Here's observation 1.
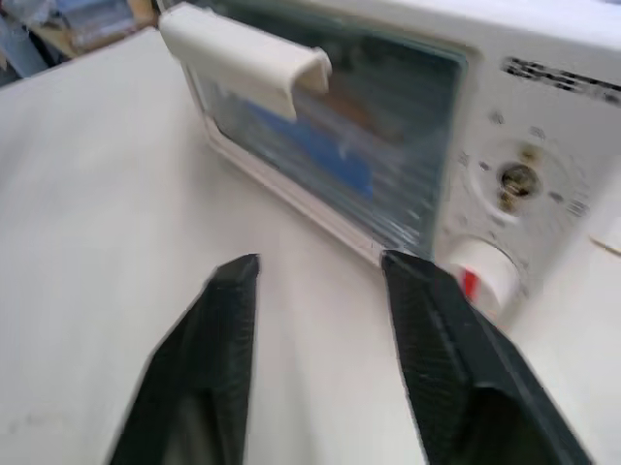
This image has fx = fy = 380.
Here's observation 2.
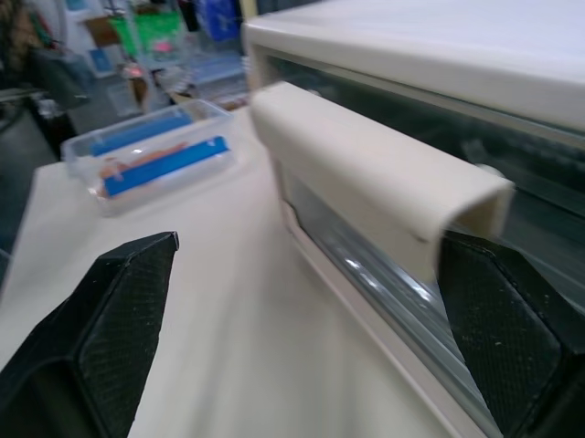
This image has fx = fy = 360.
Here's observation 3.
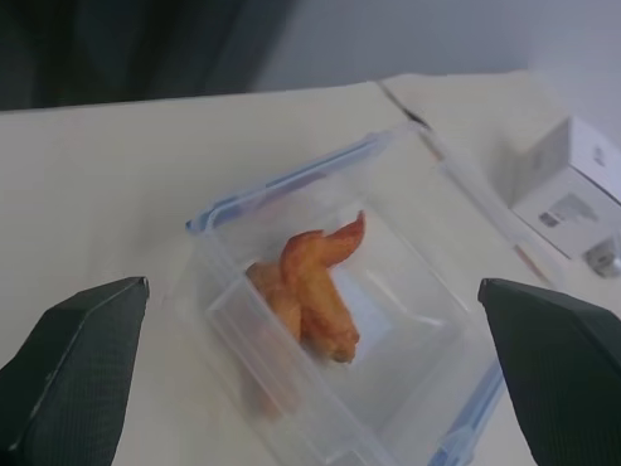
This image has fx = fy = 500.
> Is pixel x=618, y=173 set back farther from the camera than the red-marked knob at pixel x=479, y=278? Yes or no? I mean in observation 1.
No
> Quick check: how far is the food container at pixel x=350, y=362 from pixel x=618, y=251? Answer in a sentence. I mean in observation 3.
From the food container at pixel x=350, y=362 to pixel x=618, y=251 it is 33.9cm.
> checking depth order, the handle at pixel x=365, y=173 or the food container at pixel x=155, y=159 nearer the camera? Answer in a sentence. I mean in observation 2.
The nearer to the camera, of the handle at pixel x=365, y=173 and the food container at pixel x=155, y=159, is the handle.
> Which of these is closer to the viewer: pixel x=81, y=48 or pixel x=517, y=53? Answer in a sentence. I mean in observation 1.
Weighing pixel x=81, y=48 against pixel x=517, y=53 for camera distance, the nearer is pixel x=517, y=53.
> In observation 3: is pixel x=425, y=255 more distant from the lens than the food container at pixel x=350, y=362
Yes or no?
Yes
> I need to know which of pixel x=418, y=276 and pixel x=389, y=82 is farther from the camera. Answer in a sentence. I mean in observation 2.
Looking at pixel x=418, y=276 and pixel x=389, y=82, the one further back is pixel x=389, y=82.
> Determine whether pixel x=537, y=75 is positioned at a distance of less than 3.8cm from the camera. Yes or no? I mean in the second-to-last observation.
No
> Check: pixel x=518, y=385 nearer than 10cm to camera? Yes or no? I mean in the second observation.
Yes
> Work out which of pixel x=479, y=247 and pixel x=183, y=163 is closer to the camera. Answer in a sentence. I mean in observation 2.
Between pixel x=479, y=247 and pixel x=183, y=163, the one that comes first in depth is pixel x=479, y=247.
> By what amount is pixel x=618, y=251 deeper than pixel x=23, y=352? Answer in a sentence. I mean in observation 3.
From the viewpoint, pixel x=618, y=251 is farther than pixel x=23, y=352 by approximately 41.2cm.
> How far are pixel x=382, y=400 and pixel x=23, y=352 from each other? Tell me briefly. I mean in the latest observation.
Straight-line distance, pixel x=382, y=400 to pixel x=23, y=352: 23.5cm.
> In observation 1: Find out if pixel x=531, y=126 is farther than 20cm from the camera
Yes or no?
No
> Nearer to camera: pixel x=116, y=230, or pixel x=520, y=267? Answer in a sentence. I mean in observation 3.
Of pixel x=116, y=230 and pixel x=520, y=267, the camera is closer to pixel x=116, y=230.
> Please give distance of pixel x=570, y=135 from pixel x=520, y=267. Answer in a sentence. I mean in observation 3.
Pixel x=570, y=135 and pixel x=520, y=267 are 17.5cm apart.
